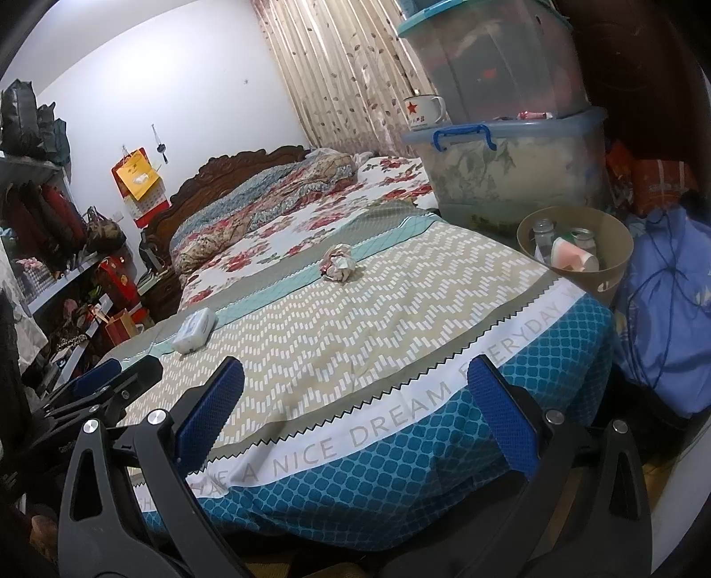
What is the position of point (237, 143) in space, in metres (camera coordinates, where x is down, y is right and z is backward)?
(-1.307, -1.086, -2.116)

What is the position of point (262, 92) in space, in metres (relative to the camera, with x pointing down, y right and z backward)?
(-1.853, -0.893, -2.044)

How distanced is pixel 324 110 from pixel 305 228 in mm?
1387

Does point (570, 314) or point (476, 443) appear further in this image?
point (570, 314)

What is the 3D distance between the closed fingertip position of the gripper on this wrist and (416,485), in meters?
0.126

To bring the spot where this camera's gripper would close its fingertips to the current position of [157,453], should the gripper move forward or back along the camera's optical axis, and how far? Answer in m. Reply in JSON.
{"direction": "back", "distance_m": 0.082}

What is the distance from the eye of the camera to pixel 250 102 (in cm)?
203.1

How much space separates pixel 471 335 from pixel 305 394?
0.183 metres

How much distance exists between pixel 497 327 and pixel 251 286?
512 millimetres

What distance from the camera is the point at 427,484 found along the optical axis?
0.162m

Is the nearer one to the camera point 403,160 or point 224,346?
point 224,346

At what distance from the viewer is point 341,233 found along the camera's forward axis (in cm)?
70.7

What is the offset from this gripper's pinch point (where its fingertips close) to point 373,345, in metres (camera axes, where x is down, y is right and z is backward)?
(0.030, 0.019, -0.170)

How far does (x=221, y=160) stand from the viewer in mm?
2050

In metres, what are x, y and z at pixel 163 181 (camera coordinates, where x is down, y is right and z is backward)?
(-0.917, -1.690, -1.854)

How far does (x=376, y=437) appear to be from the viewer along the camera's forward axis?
0.667ft

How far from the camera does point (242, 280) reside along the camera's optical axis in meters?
0.662

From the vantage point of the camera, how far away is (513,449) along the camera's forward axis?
0.214 ft

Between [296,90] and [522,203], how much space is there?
241.9 centimetres

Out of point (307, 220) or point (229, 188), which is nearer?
point (307, 220)

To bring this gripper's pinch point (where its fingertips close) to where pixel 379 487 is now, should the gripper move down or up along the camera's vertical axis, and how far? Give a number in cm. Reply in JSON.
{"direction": "down", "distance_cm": 11.6}

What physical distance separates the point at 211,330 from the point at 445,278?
0.419 meters

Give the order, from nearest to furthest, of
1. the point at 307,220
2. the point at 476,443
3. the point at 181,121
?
the point at 476,443, the point at 307,220, the point at 181,121

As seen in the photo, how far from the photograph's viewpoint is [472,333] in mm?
263

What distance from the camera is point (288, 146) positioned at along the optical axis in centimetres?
234.3

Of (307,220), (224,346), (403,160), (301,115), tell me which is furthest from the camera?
(301,115)

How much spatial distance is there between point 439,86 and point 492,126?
22.4 centimetres
